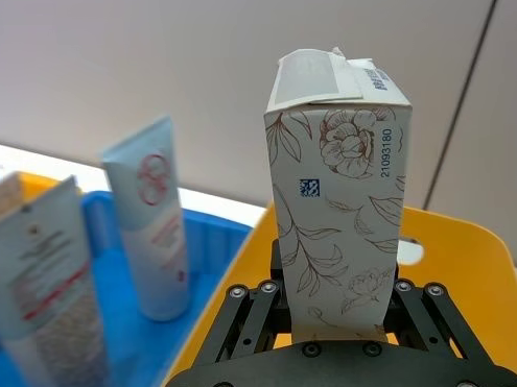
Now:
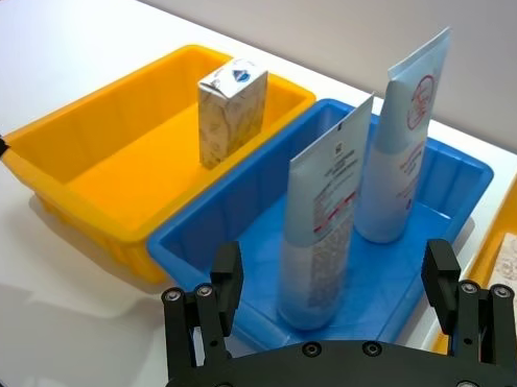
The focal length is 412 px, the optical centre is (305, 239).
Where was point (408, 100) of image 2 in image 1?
[134, 178]
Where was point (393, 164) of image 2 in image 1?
[143, 239]
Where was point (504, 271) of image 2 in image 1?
hidden
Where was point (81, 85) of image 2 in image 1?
out of view
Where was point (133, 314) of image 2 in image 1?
out of view
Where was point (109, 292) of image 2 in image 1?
out of view
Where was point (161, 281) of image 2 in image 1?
out of view
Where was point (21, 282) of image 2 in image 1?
out of view
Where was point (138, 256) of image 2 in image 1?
out of view
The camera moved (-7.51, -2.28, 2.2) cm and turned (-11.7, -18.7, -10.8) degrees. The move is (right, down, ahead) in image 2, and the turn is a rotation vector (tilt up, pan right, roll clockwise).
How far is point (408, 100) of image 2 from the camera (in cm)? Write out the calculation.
In image 1: (134, 178)
Lens distortion: small
Without the rotation = (134, 178) rotated by (11.7, 18.7, 10.8) degrees = (293, 77)
Disparity in x = 293 − 408 = -115 px
Pixels from centre = 293 − 305 = -12 px
Depth = (focal length × move right − pixels from centre × move ahead) / disparity = (412 × (-7.51) − (-12) × 2.2) / (-115) = (-3094.12 − (-26.4)) / (-115) = -3067.72 / (-115) = 26.7 cm
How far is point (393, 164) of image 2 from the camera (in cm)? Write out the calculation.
In image 1: (143, 239)
Lens distortion: small
Without the rotation = (143, 239) rotated by (11.7, 18.7, 10.8) degrees = (293, 139)
Disparity in x = 293 − 393 = -100 px
Pixels from centre = 293 − 305 = -12 px
Depth = (focal length × move right − pixels from centre × move ahead) / disparity = (412 × (-7.51) − (-12) × 2.2) / (-100) = (-3094.12 − (-26.4)) / (-100) = -3067.72 / (-100) = 30.7 cm
